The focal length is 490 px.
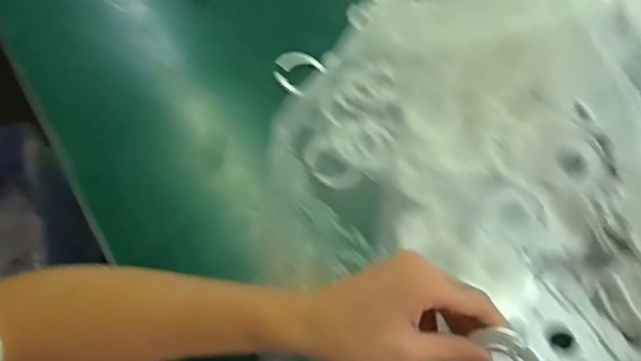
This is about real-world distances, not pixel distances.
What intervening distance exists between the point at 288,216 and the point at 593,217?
26.4 cm

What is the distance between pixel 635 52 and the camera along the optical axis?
458mm

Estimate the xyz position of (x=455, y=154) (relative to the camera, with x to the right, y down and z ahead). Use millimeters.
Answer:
(121, -24, 449)

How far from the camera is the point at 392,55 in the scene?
505 mm

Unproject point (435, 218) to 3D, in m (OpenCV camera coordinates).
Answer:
(0.098, 0.032, 0.427)

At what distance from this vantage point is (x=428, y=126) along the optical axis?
1.536 ft

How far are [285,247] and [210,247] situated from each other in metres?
0.080

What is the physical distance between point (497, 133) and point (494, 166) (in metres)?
0.030

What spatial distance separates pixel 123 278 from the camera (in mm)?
359

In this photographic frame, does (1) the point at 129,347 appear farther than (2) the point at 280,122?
No

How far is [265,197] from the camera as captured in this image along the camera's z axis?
45.4 centimetres

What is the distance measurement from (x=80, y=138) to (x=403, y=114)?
1.443 ft

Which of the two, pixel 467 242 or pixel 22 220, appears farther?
pixel 22 220

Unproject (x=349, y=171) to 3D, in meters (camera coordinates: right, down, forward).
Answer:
(0.027, -0.009, 0.470)

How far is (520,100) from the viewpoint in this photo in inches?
17.76

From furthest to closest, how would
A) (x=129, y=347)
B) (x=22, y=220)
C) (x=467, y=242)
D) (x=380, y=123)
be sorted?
(x=22, y=220) > (x=380, y=123) > (x=467, y=242) > (x=129, y=347)

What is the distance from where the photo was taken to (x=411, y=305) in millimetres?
300

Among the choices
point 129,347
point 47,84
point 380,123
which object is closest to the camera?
point 129,347

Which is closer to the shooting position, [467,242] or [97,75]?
[467,242]

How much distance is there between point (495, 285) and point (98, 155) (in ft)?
1.749

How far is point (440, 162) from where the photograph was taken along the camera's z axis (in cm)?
44.9

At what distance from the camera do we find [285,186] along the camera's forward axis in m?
0.451

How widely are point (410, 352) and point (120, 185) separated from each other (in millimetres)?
529
